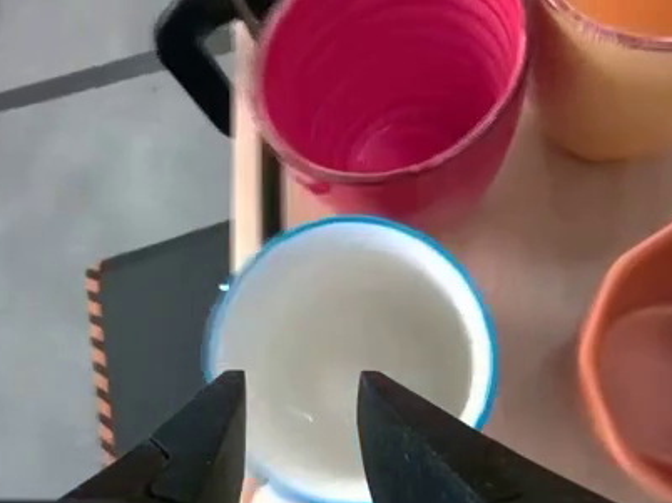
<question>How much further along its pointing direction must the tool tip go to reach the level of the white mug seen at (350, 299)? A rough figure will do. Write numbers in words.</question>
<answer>Five centimetres.</answer>
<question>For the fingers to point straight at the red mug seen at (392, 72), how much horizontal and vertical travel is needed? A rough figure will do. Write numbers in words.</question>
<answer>Four centimetres right and seven centimetres up.</answer>
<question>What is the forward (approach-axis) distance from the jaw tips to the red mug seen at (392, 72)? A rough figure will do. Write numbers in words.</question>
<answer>Fourteen centimetres.</answer>
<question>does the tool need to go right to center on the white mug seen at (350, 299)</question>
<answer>Yes.</answer>
